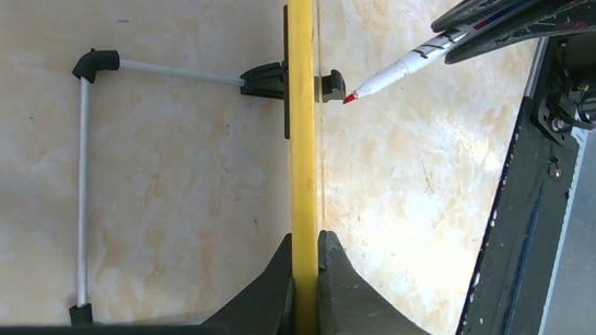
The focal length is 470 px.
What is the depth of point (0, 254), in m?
0.230
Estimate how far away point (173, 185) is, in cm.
28.1
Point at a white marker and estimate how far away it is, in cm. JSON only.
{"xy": [432, 50], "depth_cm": 22.9}
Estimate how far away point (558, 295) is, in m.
0.521
